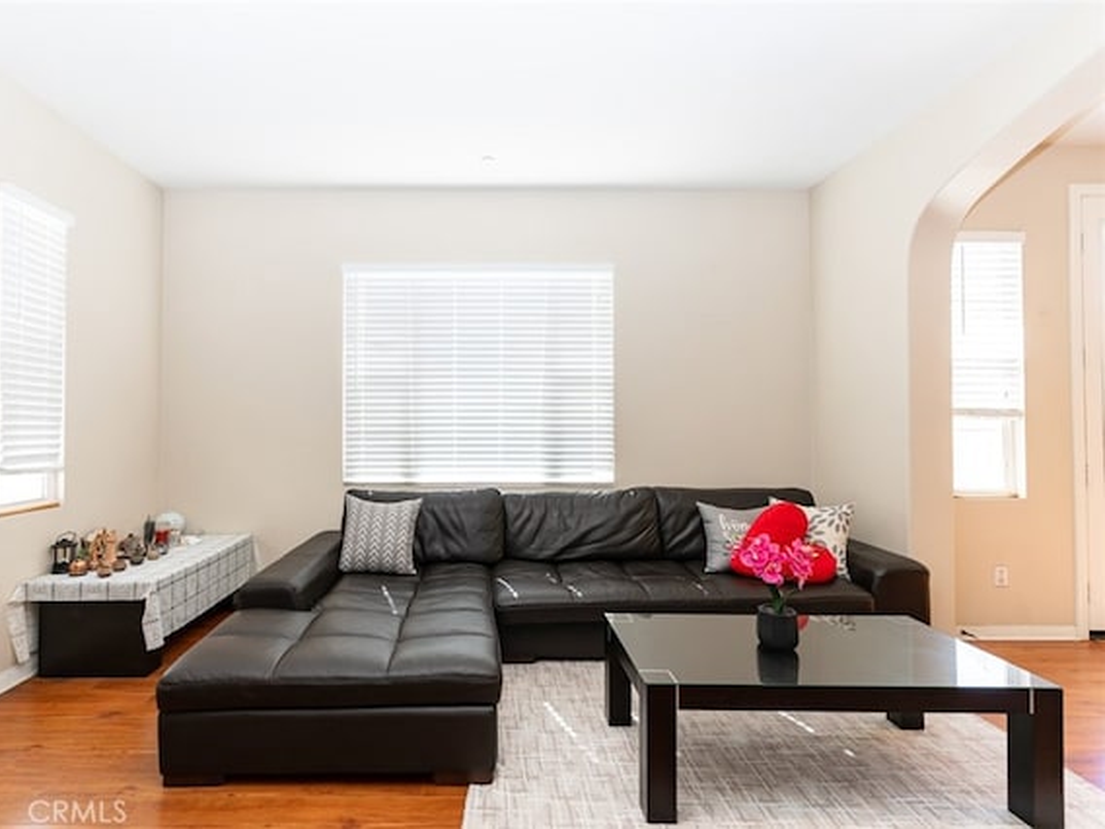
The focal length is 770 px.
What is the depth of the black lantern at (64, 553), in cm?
389.3
